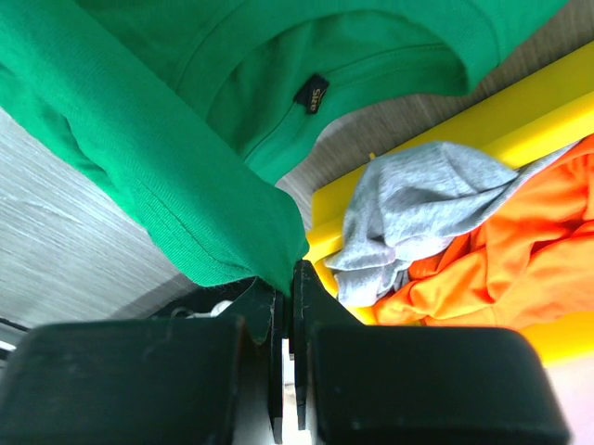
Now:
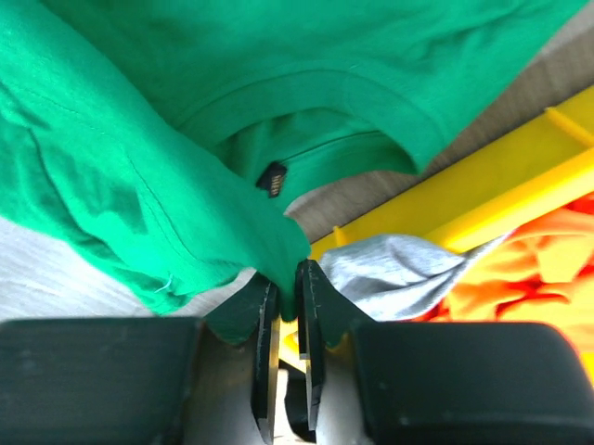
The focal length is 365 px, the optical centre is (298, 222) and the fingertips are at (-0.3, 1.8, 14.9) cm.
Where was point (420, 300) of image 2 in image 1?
[468, 217]
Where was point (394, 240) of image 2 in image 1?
[448, 147]
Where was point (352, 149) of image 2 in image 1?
[398, 65]
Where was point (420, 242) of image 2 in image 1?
[475, 152]
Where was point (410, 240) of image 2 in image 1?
[464, 149]
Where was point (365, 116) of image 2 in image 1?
[420, 20]
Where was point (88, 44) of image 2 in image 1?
out of view
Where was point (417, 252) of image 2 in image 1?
[470, 162]
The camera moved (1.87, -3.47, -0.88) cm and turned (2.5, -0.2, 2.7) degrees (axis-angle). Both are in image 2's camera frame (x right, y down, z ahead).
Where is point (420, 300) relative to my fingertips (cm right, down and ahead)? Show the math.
Match in image 1: (468, 217)
Lens distortion: small
With the camera's turn undone = (468, 217) rotated by (-2.5, 0.2, -2.7) degrees = (469, 225)
Shift in y = 225 - 300 = -75 px
Pixels from centre = 225 - 222 = 3 px
Depth = (focal length · move down - pixels from centre · move ahead) / shift = (365 · (-3.47) - 3 · (-0.88)) / (-75) = (-1266.55 - (-2.64)) / (-75) = -1263.91 / (-75) = 16.9 cm
Right of the camera = (x - centre x) · depth / focal length = (420 - 298) · 16.9 / 365 = 5.6 cm
Down from the camera = (y - centre y) · depth / focal length = (300 - 222) · 16.9 / 365 = 3.6 cm
From the fingertips = (right, down, depth) - fingertips = (5.6, 3.6, 16.9) - (-0.3, 1.8, 14.9) = (5.9, 1.8, 2.0) cm
Between the fingers? no
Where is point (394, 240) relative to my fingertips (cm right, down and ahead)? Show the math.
Match in image 1: (448, 147)
Lens distortion: small
With the camera's turn undone = (448, 147) rotated by (-2.5, 0.2, -2.7) degrees = (445, 156)
Shift in y = 156 - 240 = -84 px
Pixels from centre = 156 - 222 = -66 px
Depth = (focal length · move down - pixels from centre · move ahead) / shift = (365 · (-3.47) - (-66) · (-0.88)) / (-84) = (-1266.55 - 58.08) / (-84) = -1324.63 / (-84) = 15.8 cm
Right of the camera = (x - centre x) · depth / focal length = (394 - 298) · 15.8 / 365 = 4.2 cm
Down from the camera = (y - centre y) · depth / focal length = (240 - 222) · 15.8 / 365 = 0.8 cm
From the fingertips = (right, down, depth) - fingertips = (4.2, 0.8, 15.8) - (-0.3, 1.8, 14.9) = (4.5, -1.0, 0.9) cm
Between the fingers? maybe
